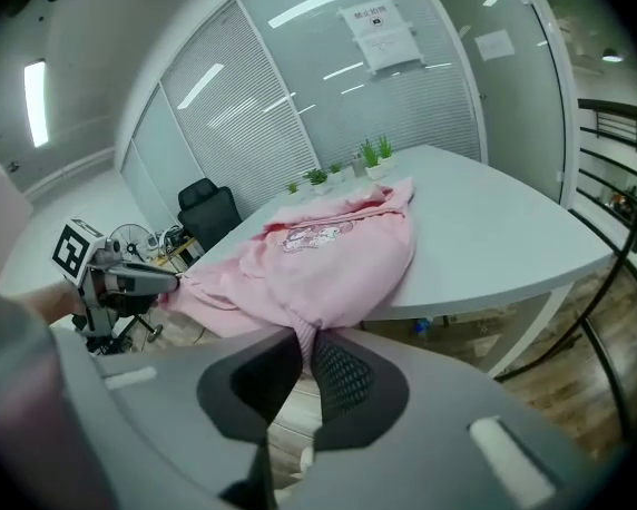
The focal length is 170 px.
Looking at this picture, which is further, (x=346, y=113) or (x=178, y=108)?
(x=178, y=108)

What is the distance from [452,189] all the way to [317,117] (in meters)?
0.99

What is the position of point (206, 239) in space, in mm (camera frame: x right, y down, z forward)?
(-980, -120, 1299)

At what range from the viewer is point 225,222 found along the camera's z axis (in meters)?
1.35

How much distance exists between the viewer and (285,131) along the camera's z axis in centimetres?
98.0

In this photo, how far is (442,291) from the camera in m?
0.15

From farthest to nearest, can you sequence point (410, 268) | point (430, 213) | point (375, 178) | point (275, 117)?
point (275, 117) > point (375, 178) > point (430, 213) > point (410, 268)

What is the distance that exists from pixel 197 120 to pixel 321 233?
1.67 metres

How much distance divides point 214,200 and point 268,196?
0.49 meters

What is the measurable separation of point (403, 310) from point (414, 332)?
0.83 meters

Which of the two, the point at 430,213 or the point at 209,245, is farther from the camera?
the point at 209,245

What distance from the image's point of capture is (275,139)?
102.8 cm

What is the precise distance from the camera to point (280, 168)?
1.16 m

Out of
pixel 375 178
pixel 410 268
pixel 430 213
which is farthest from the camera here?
pixel 375 178

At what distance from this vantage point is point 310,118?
89.8 cm

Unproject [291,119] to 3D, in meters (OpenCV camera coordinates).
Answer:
(-0.175, -0.904, 0.919)

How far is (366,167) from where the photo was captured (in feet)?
1.75

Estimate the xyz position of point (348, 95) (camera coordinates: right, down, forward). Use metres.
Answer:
(0.191, -0.954, 0.759)

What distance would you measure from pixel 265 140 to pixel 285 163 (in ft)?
0.75

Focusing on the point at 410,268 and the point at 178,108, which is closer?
the point at 410,268

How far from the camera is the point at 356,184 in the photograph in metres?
0.59

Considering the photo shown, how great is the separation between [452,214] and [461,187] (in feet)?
0.40

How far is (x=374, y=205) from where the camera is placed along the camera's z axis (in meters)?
0.33
